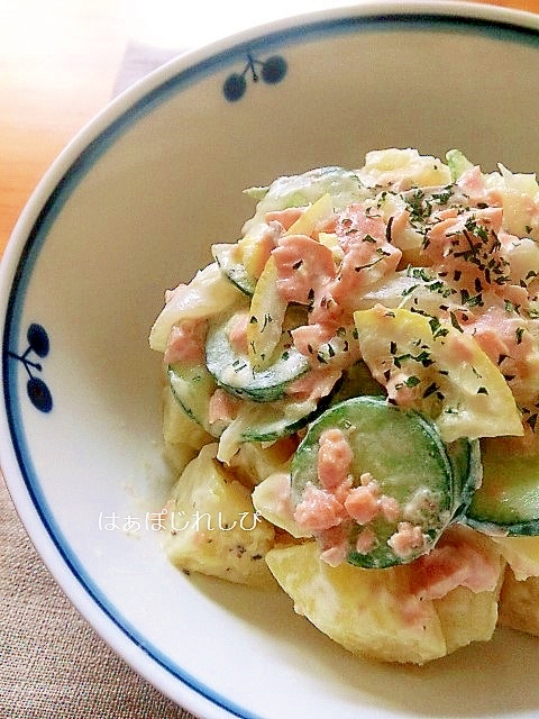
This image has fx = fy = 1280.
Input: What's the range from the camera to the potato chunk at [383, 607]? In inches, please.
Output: 9.0 inches
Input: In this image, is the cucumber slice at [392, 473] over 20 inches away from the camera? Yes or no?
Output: no
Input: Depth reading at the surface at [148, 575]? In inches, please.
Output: 9.7 inches
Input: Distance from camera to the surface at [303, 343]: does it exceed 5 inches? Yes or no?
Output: yes
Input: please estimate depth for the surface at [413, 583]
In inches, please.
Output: 9.1 inches
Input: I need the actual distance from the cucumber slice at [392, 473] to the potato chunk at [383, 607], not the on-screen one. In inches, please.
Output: 1.0 inches
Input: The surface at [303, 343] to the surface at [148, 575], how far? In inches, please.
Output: 2.1 inches
